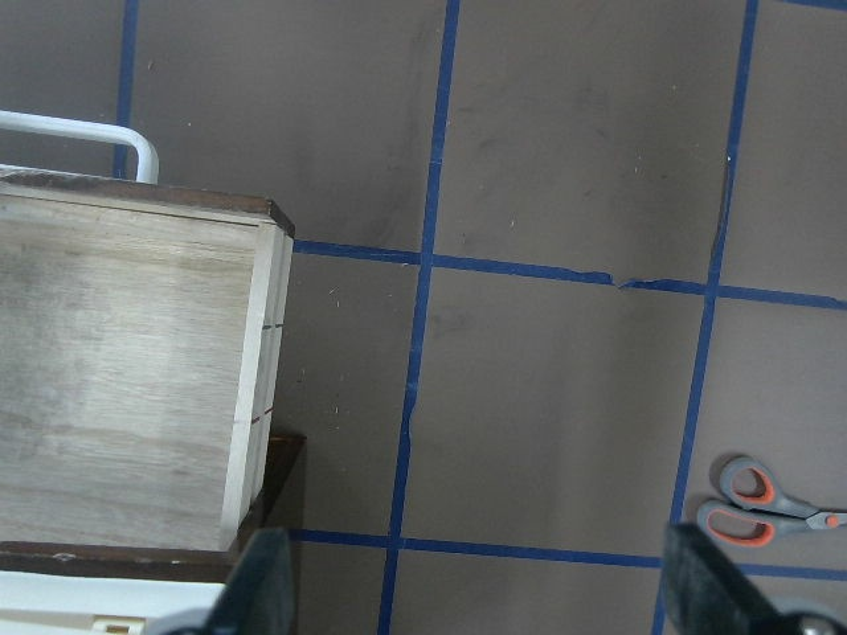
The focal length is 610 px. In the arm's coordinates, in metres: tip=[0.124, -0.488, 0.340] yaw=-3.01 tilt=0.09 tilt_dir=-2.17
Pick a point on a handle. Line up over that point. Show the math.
Handle: at (19, 122)
Spot straight below the gripper: (420, 374)
Gap right in the image ≈ -0.221 m
Gap up in the image ≈ 0.163 m
Image right, in the arm's axes = (cos(yaw), sin(yaw)) = (cos(-3.01), sin(-3.01)) = (-0.991, -0.131)
Image up, in the arm's axes = (-sin(yaw), cos(yaw)) = (0.131, -0.991)
Move = gap right × image right + gap up × image up = -0.221 × (-0.991, -0.131) + 0.163 × (0.131, -0.991) = (0.240, -0.133) m
Goal = tip + move = (0.124, -0.488) + (0.240, -0.133) = (0.364, -0.621) m
Distance to move = √(0.240² + (-0.133)²) = 0.274 m
Lined up to begin with (within 0.02 m)? 0.274 ≥ 0.02, so no
